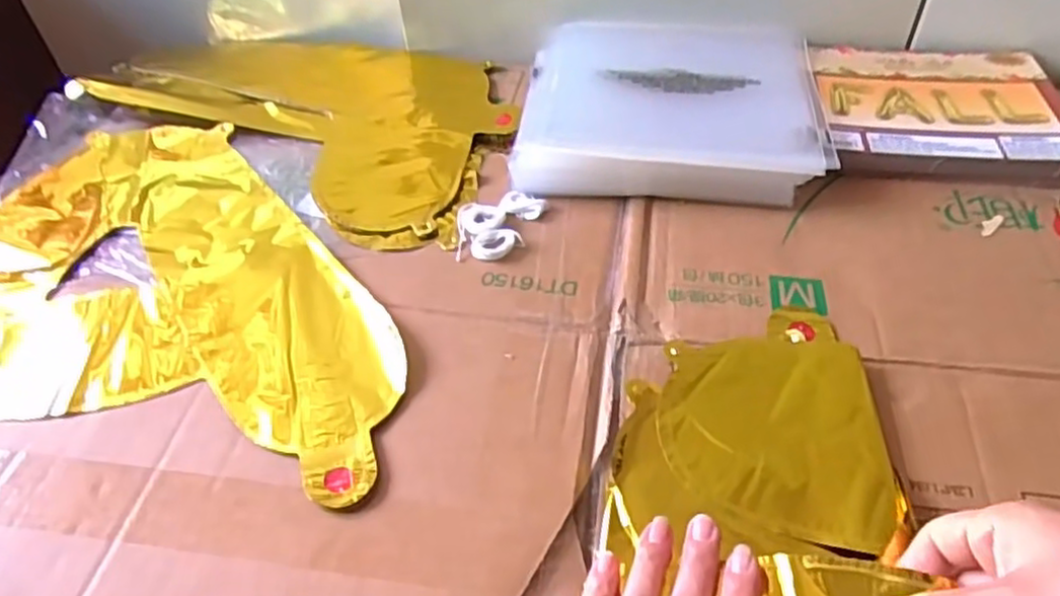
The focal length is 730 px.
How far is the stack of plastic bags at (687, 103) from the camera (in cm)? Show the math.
Edge pixels: (519, 121), (823, 136)
Physical size ≈ 24.7 cm
Size in pixels = √((823 − 519)² + (136 − 121)²) = 304 px
Depth = focal length × physical size ÷ size in pixels = 730 × 24.7 ÷ 304 = 59.3 cm
